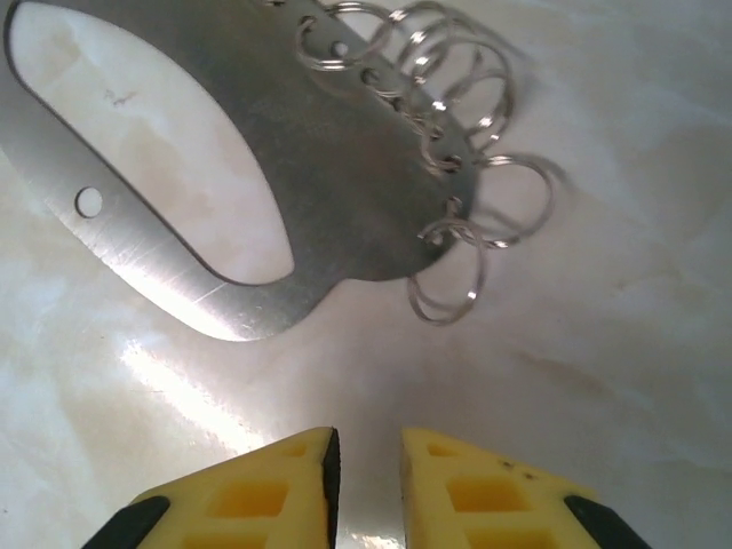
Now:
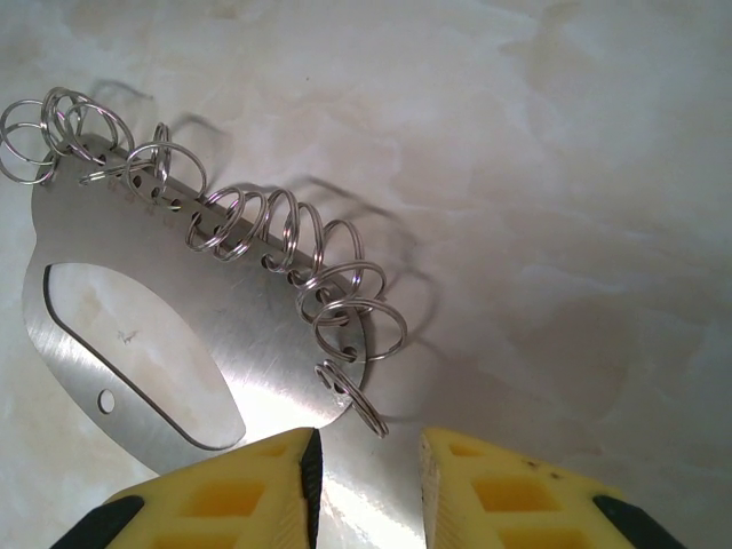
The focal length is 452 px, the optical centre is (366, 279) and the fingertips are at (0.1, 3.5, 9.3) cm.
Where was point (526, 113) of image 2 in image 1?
out of view
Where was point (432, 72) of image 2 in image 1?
out of view
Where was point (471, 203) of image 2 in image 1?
[602, 9]
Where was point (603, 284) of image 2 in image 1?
[721, 116]
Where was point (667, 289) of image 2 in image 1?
out of view
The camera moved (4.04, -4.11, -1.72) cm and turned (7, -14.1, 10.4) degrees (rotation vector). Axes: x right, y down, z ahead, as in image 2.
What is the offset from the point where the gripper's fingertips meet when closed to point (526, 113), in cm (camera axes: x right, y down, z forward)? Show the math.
Match in image 1: out of view, so can't triangulate
Depth by eye ≈ 10.7 cm
Right of the camera = (x - centre x) × depth / focal length = (526 - 366) × 10.7 / 452 = 3.8 cm
Down from the camera = (y - centre y) × depth / focal length = (113 - 279) × 10.7 / 452 = -3.9 cm
Offset = (right, down, depth) - fingertips = (3.8, -3.9, 10.7) - (0.1, 3.5, 9.3) = (3.7, -7.4, 1.4) cm
Is that point where the fingertips would close? no
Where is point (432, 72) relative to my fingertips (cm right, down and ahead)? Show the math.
Match in image 1: out of view, so can't triangulate
Depth by eye ≈ 11.7 cm
Right of the camera = (x - centre x) × depth / focal length = (432 - 366) × 11.7 / 452 = 1.7 cm
Down from the camera = (y - centre y) × depth / focal length = (72 - 279) × 11.7 / 452 = -5.4 cm
Offset = (right, down, depth) - fingertips = (1.7, -5.4, 11.7) - (0.1, 3.5, 9.3) = (1.6, -8.9, 2.4) cm
Is that point where the fingertips would close? no
